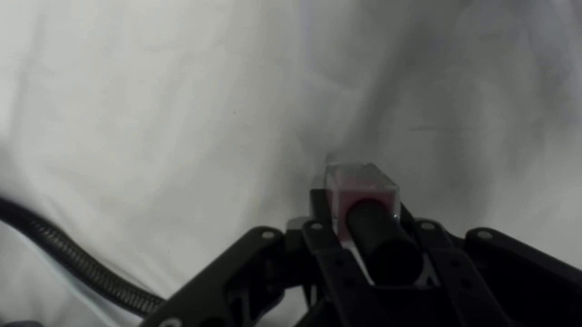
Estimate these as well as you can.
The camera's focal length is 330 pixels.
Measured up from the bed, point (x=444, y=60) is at 0 centimetres.
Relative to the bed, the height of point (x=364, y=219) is 7 centimetres.
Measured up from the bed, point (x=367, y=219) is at 7 centimetres.
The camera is 19 centimetres above the bed.
